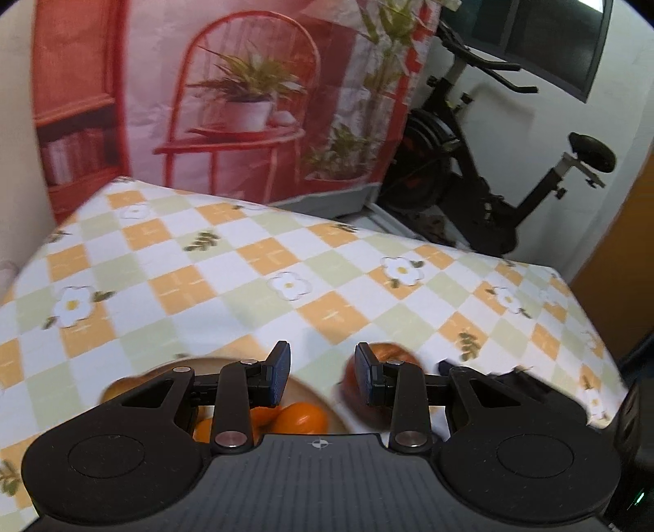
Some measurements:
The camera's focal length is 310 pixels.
**camera to the point at (121, 387) distance pls
(in mm)**
147 millimetres

**how far is the point at (350, 214) from the point at (372, 252) in real life
(in mm)**
942 millimetres

**Next, the distance between the point at (121, 387) and the point at (567, 309). (in mm)**
638 millimetres

**which one closer to camera, the point at (328, 420) or the point at (127, 307)?**
the point at (328, 420)

**depth from camera for the point at (350, 214)
(in mm)**
1316 millimetres

